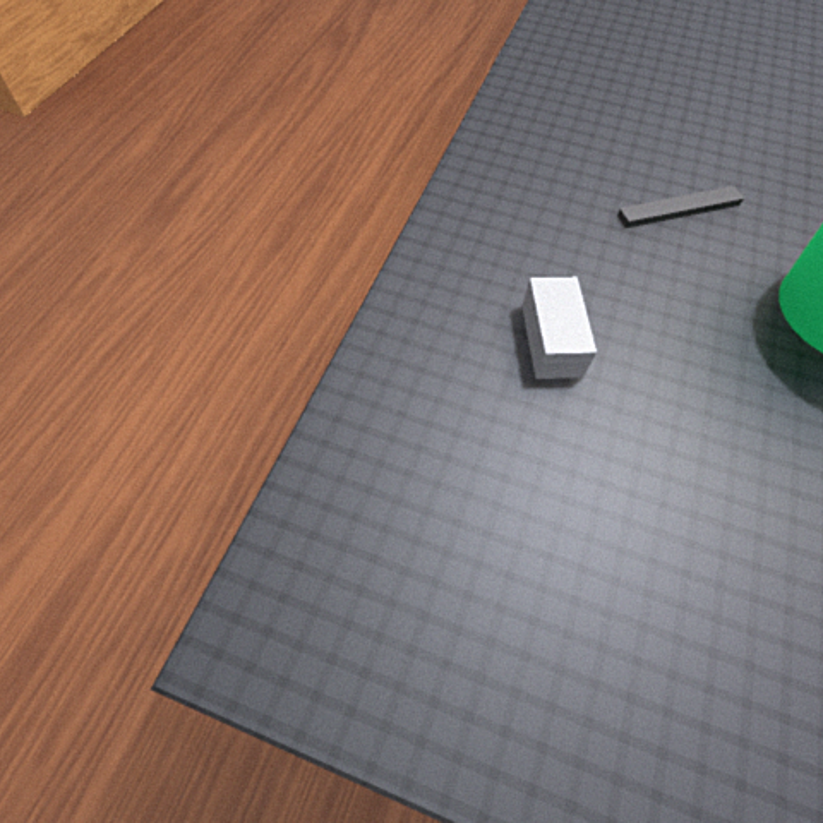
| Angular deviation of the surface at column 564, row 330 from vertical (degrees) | 90 |
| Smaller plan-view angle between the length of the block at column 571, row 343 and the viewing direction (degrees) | 6 |
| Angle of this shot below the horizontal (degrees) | 60 |
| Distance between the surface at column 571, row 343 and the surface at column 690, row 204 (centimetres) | 15.9 |
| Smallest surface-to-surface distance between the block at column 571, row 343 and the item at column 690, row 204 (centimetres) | 7.8 |
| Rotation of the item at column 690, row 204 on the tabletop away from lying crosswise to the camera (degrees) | 17 |
